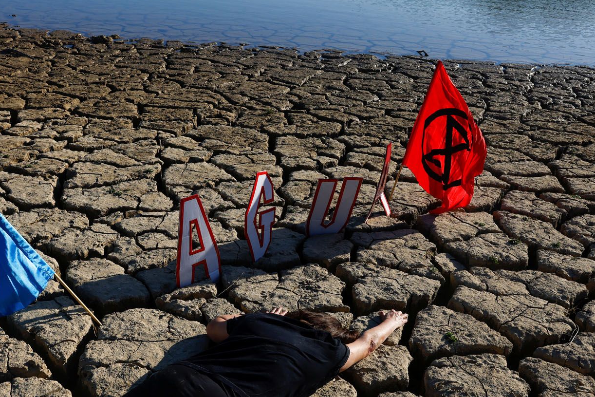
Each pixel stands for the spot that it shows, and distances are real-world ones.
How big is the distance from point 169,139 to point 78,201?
135cm

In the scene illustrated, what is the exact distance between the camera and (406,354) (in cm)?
291

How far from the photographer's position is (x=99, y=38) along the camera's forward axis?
916cm

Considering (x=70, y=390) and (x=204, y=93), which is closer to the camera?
(x=70, y=390)

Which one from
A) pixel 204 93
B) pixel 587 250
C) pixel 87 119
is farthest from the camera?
pixel 204 93

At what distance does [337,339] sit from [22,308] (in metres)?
1.39

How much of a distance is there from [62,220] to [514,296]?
256 cm

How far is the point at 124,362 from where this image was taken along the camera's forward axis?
8.96 feet

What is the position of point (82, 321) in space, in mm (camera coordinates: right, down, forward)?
(-985, 560, 2987)

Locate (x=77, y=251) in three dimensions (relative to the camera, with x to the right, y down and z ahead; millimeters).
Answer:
(-1191, 284, 3558)

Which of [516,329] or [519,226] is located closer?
[516,329]

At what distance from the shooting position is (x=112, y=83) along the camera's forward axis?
6.94 m

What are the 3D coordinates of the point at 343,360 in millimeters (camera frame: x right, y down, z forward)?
(184, 648, 2636)

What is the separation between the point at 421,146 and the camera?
14.1ft

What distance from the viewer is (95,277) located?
3.34 meters

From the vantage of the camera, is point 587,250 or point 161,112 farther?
point 161,112

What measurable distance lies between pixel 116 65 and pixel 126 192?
3921 millimetres

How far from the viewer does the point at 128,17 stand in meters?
11.7

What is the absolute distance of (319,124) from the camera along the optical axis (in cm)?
601

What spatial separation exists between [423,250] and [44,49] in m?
6.29

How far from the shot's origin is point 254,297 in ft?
10.7

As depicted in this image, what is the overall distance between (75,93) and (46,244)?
3191 mm

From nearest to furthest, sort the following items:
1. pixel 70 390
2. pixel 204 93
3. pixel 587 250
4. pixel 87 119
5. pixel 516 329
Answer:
pixel 70 390 < pixel 516 329 < pixel 587 250 < pixel 87 119 < pixel 204 93
